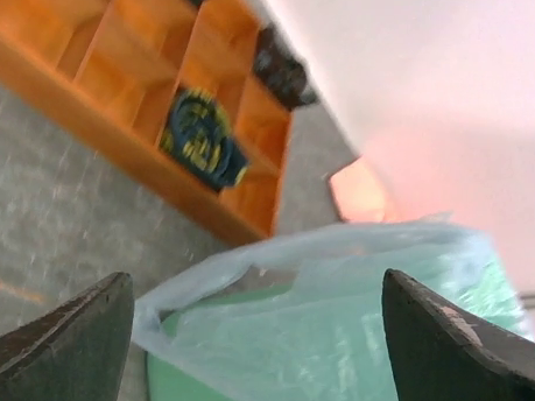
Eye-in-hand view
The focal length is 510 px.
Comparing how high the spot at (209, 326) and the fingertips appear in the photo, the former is lower.
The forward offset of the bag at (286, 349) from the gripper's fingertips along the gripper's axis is 2.0 in.
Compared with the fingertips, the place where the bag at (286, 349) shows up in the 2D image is lower.
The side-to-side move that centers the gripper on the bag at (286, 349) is 0.6 in right.
